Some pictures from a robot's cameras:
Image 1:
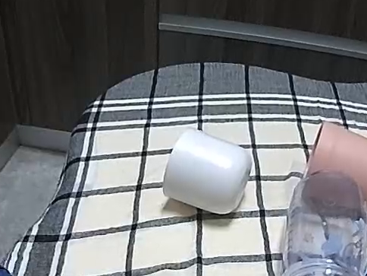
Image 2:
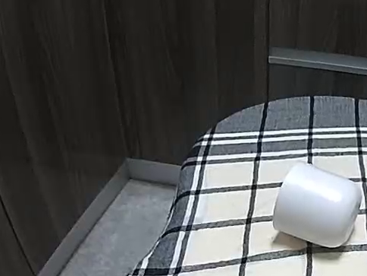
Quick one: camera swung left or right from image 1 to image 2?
Left.
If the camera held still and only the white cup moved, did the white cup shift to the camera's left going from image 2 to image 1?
Yes.
